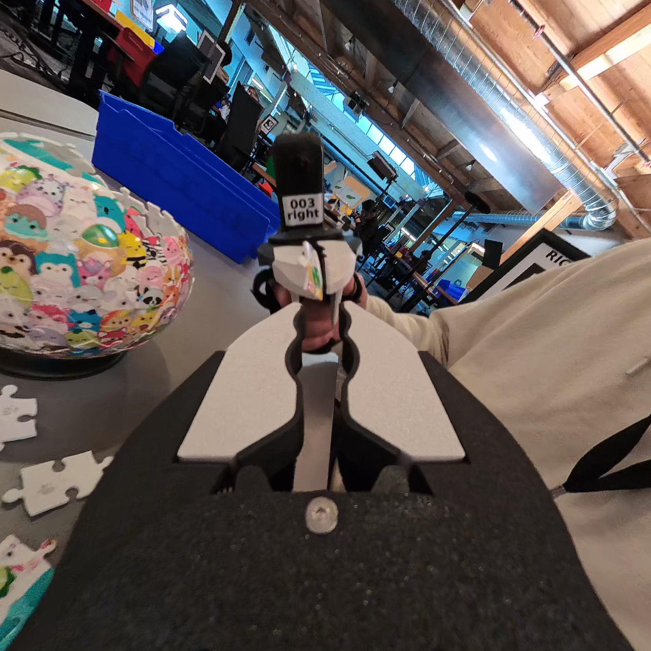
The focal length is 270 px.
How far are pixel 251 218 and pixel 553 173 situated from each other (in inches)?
166.62

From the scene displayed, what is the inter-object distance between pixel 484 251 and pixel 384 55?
2895 millimetres

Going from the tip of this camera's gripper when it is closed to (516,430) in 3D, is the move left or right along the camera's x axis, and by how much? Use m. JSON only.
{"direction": "right", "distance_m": 0.200}

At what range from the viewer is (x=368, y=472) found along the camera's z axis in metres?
0.07

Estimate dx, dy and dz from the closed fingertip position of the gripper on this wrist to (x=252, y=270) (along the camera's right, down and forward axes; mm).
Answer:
(-139, -96, 384)

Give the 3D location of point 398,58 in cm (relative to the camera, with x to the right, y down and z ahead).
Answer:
(89.8, -328.4, 335.5)

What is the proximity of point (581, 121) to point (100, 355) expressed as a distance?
16.343 feet

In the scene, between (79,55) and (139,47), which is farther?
(79,55)

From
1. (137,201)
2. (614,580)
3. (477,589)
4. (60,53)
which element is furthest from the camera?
(60,53)

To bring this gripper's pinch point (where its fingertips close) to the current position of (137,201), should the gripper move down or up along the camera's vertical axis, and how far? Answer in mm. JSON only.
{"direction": "up", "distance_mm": 60}

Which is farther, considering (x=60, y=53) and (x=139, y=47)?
(x=60, y=53)

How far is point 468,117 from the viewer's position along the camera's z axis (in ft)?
11.43

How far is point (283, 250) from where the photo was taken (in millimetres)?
220

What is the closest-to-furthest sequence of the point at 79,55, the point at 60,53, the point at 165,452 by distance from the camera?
the point at 165,452
the point at 79,55
the point at 60,53

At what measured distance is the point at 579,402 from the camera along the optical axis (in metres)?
0.26

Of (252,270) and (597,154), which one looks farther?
(597,154)

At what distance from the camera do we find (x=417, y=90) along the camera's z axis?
3.49 meters

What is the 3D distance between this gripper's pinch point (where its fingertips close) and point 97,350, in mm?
137

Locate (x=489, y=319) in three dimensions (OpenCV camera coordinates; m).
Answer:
(0.250, -0.010, 0.416)

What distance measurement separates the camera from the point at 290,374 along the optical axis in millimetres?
85

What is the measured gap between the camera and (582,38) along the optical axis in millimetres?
2686

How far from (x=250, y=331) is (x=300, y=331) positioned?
0.02 m

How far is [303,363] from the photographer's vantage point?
0.40 m

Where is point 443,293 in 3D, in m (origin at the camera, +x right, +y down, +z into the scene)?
(1.222, -0.335, 2.825)

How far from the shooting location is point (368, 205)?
3.37 meters

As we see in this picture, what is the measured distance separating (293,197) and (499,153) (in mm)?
4606

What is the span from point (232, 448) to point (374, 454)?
34 millimetres
